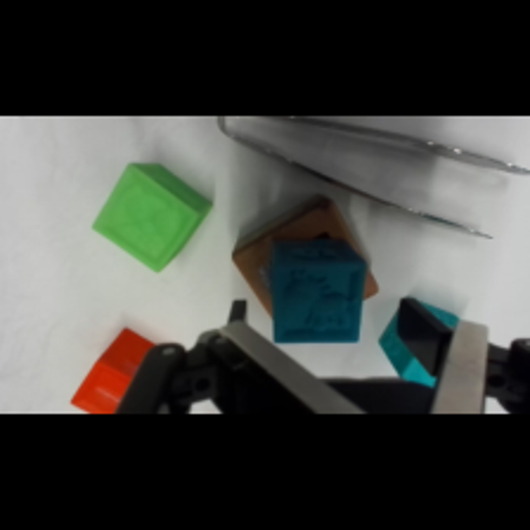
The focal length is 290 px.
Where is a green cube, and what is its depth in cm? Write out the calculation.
Position in the image: (152, 214)
Opposite edges: (115, 189), (187, 238)
Span in the image = √((187 − 115)² + (238 − 189)²) = 87 px
Real span ≈ 5.6 cm
Depth = focal length × real span ÷ span in the image = 290 × 5.6 ÷ 87 = 18.7 cm
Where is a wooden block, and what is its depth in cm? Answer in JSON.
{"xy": [318, 218], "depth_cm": 20.3}
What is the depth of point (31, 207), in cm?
24.3
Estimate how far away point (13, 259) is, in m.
0.26
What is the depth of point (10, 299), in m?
0.27
